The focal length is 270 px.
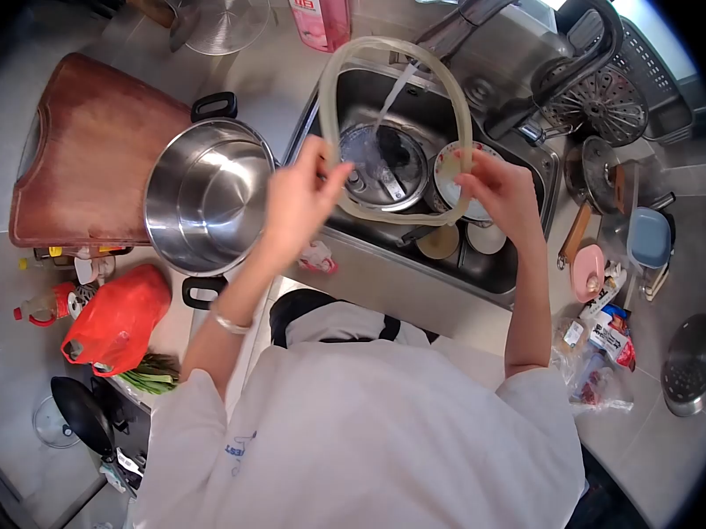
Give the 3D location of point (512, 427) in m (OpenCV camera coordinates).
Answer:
(0.149, 0.146, 0.182)

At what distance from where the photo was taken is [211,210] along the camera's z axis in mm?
508

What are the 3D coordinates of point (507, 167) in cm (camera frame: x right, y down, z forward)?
(15.9, -10.0, 23.2)

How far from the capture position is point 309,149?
242mm

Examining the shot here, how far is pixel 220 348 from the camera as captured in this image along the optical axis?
27.6 centimetres

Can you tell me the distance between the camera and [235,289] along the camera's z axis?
26.7cm

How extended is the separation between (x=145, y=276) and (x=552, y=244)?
919mm

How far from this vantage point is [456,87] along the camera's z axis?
0.221 m

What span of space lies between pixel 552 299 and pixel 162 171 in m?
0.842

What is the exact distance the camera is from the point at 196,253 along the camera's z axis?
422mm

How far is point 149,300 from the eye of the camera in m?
0.417

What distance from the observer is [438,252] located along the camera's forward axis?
2.236 feet

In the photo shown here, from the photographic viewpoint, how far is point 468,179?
0.266 m

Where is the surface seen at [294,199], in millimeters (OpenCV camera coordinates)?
(-54, -61, 243)

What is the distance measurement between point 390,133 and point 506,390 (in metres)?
0.637
